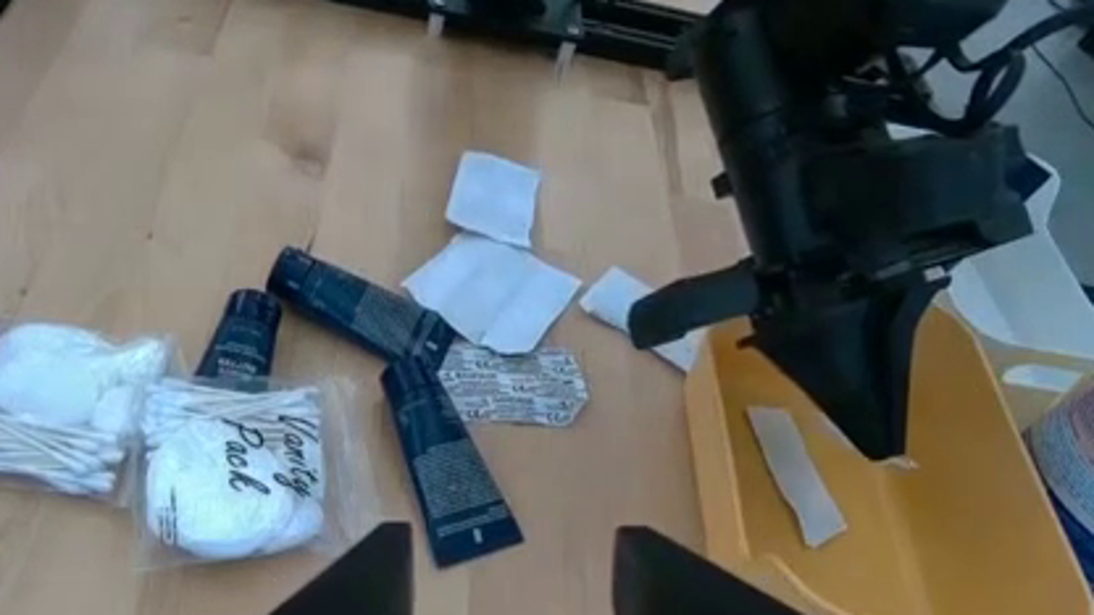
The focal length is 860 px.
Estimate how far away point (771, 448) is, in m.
0.468
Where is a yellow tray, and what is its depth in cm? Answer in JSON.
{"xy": [948, 582], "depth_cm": 42.2}
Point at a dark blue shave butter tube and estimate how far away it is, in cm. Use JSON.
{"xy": [474, 529], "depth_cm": 40.0}
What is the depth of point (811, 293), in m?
0.353
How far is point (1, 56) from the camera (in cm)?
54.8
